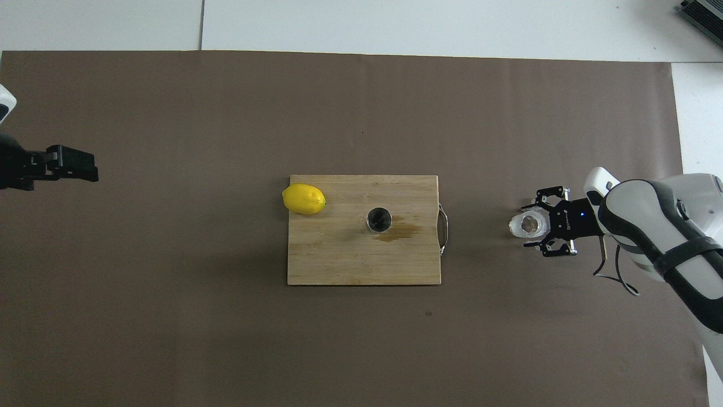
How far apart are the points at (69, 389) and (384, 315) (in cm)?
68.2
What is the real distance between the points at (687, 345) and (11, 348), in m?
1.461
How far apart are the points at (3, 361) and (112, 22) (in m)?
0.796
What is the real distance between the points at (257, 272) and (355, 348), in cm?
27.2
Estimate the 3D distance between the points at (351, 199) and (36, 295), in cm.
71.9
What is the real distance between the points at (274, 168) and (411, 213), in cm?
32.9
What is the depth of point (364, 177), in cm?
87.6
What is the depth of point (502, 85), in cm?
92.8
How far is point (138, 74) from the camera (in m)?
0.923
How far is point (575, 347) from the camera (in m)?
0.848
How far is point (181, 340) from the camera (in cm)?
82.3
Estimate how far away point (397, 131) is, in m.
0.905
